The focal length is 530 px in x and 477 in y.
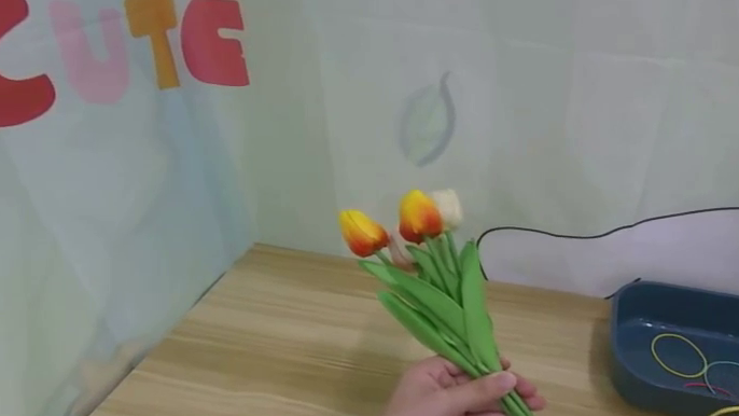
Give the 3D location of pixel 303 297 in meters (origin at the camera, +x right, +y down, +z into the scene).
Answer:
(-0.077, 0.122, 0.661)

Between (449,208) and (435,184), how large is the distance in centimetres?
18.5

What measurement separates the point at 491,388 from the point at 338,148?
38.0cm

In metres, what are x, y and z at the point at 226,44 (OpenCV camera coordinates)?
(-0.144, -0.189, 0.600)

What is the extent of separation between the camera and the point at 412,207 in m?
0.386

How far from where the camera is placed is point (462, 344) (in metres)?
0.365

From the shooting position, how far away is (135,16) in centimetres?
51.4

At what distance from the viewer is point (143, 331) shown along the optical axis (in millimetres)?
593

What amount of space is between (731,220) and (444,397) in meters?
0.410

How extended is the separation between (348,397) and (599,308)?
31.9cm

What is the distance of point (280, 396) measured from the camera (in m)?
0.535

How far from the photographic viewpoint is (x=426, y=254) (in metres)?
0.385

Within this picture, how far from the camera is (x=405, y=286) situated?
0.380 m

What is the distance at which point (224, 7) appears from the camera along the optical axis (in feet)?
1.885

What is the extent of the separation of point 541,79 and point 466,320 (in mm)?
290

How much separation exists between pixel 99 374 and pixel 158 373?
0.051 meters

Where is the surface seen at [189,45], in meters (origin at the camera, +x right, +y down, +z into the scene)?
(-0.178, -0.182, 0.591)

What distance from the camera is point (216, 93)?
63.3 cm
